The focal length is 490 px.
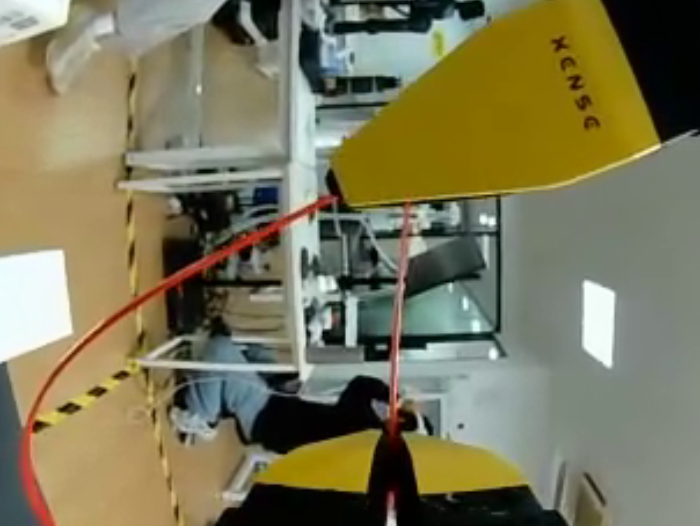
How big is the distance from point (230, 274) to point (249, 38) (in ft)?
5.228

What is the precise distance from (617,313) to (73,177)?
330.8 centimetres

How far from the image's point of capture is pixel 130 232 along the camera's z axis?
6.280 ft

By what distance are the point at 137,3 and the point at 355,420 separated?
1797mm

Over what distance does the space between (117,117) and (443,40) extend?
451.6cm

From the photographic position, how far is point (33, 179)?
1.280m

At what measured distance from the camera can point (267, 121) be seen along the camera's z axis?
12.738 ft

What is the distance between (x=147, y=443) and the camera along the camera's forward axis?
1.922 metres

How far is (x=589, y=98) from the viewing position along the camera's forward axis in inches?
2.40

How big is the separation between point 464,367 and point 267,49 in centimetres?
350.3

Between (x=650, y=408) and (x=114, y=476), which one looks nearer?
(x=114, y=476)

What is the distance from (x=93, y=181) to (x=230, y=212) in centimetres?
132.8

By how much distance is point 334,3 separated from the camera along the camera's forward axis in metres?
2.835

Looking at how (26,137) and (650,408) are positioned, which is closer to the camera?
(26,137)

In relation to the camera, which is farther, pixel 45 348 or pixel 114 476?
pixel 114 476

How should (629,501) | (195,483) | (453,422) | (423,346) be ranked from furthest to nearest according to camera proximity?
(423,346), (453,422), (629,501), (195,483)

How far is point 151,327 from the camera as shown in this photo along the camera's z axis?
2.069 metres

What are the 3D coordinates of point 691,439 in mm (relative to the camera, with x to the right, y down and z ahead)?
(1771, 984, 2005)

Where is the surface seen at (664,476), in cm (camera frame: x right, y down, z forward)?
(179.8, 130.7, 224.5)

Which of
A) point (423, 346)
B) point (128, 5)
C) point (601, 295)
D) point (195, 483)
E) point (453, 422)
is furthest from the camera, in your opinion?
point (423, 346)

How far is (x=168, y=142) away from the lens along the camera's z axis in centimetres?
221.2

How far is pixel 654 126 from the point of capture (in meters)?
0.059

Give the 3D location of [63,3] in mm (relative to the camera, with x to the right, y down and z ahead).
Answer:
(-210, -178, 270)
